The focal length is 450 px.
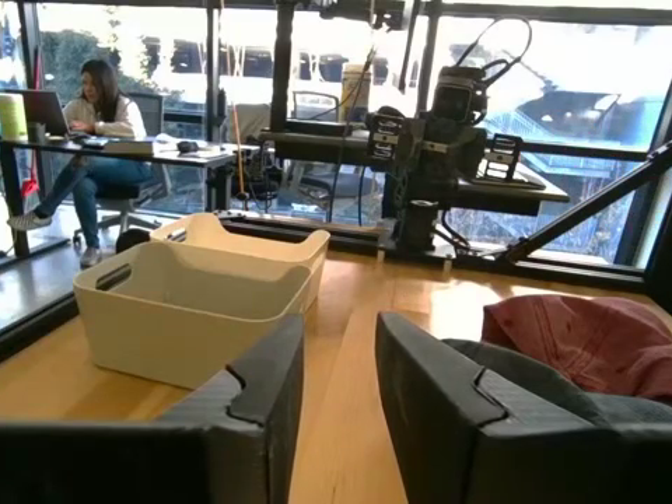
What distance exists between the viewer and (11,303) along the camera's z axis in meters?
2.239

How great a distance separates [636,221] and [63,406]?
355.6 cm

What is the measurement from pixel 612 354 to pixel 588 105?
11.340 ft

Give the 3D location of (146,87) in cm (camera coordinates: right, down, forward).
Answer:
(-148.2, -128.4, 343.5)

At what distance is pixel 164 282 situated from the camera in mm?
503

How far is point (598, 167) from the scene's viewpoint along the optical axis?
11.289ft

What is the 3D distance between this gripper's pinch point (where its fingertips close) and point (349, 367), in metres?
0.350

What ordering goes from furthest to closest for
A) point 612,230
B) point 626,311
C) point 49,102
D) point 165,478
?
point 612,230
point 49,102
point 626,311
point 165,478

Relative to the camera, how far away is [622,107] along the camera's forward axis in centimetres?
329.2

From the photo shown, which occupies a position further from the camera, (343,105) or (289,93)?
(343,105)

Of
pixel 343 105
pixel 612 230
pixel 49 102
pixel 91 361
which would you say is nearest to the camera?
pixel 91 361

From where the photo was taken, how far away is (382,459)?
334mm

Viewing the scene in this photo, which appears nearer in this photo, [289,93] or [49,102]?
[289,93]

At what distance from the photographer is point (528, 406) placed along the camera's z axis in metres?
0.065

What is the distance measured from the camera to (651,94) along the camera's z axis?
3.227 meters

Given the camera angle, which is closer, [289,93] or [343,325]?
[343,325]

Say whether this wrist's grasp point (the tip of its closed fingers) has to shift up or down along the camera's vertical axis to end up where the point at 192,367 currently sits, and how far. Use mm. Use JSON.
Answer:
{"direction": "down", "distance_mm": 76}

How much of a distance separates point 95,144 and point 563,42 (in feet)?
10.365

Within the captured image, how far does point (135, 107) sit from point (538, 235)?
292.7 centimetres

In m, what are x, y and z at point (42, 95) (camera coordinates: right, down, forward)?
(-1.605, -0.855, 2.355)

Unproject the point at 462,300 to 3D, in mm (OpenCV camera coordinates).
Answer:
(171, 66, 630)

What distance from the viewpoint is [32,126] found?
227.2cm

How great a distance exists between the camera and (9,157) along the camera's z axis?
2602 mm

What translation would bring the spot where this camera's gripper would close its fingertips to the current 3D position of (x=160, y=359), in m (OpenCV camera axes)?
(-0.151, 0.071, 0.264)

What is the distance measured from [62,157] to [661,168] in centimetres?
321.6

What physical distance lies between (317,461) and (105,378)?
0.668ft

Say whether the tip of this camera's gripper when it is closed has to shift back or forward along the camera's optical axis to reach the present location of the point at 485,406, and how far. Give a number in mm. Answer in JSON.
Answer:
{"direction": "back", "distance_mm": 45}
